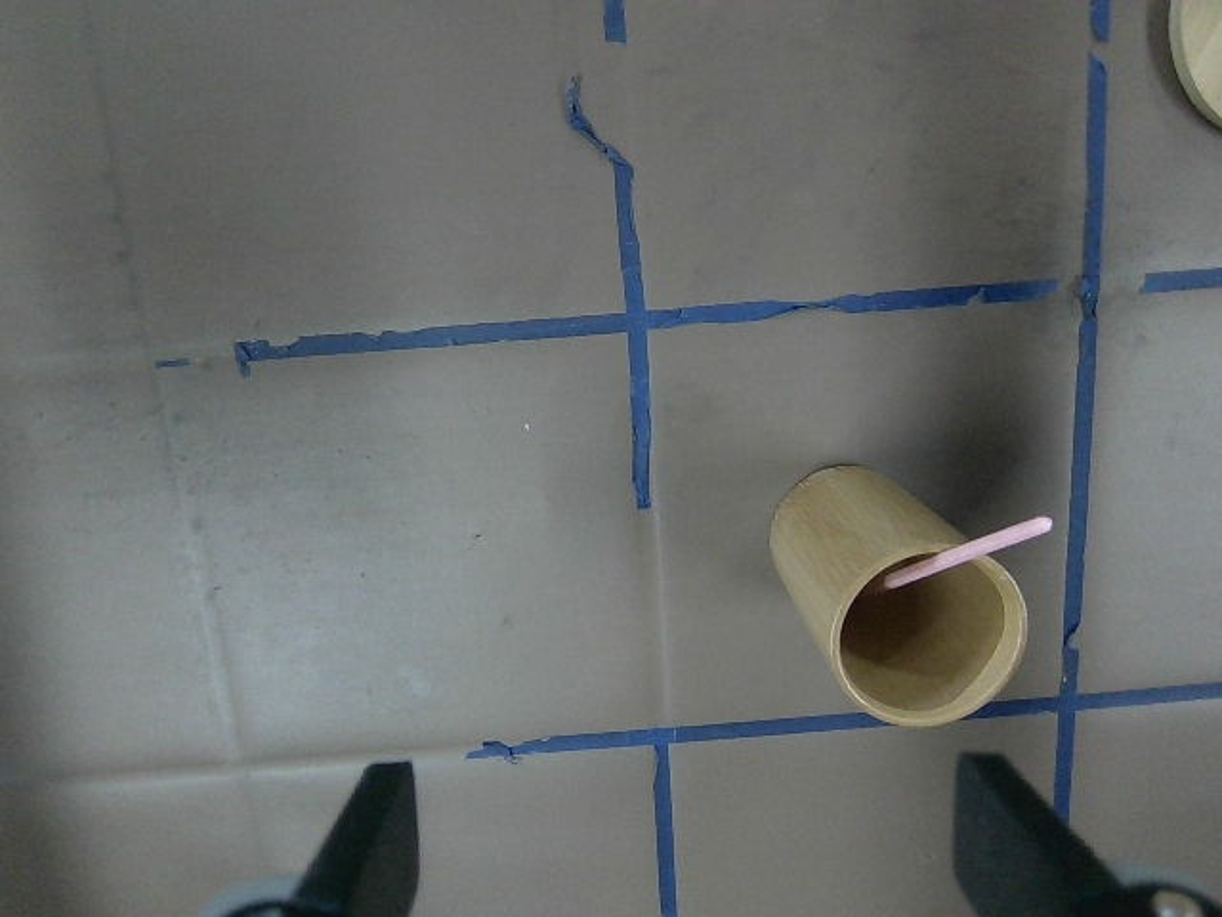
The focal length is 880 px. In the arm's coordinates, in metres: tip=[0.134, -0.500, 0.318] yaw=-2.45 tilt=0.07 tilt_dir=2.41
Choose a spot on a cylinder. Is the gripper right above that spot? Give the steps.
Cylinder: pixel (927, 650)
Where the gripper would land: (632, 468)
Error right in the image ≈ 0.136 m
Error up in the image ≈ -0.077 m
Image right, in the arm's axes = (cos(yaw), sin(yaw)) = (cos(-2.45), sin(-2.45)) = (-0.770, -0.638)
Image up, in the arm's axes = (-sin(yaw), cos(yaw)) = (0.638, -0.770)
Move = error right × image right + error up × image up = 0.136 × (-0.770, -0.638) + (-0.077) × (0.638, -0.770) = (-0.154, -0.027) m
New position = tip + move = (0.134, -0.500) + (-0.154, -0.027) = (-0.020, -0.527) m
Distance to move = √((-0.154)² + (-0.027)²) = 0.156 m
Lined up (within 0.02 m)? 0.156 ≥ 0.02, so no
